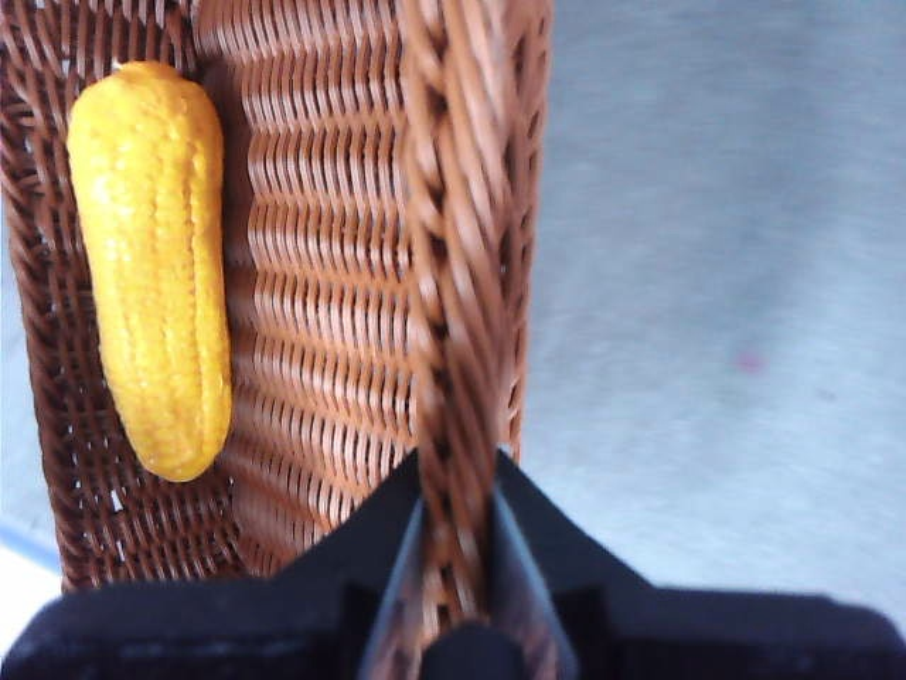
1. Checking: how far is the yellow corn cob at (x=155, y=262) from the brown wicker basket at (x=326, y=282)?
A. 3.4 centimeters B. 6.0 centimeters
B
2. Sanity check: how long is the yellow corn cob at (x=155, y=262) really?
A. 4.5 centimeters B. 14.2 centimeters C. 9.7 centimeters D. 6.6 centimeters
B
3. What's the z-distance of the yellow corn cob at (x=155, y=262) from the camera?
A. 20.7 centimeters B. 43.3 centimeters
A
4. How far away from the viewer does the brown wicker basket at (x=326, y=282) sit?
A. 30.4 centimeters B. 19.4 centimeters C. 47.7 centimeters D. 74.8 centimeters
B
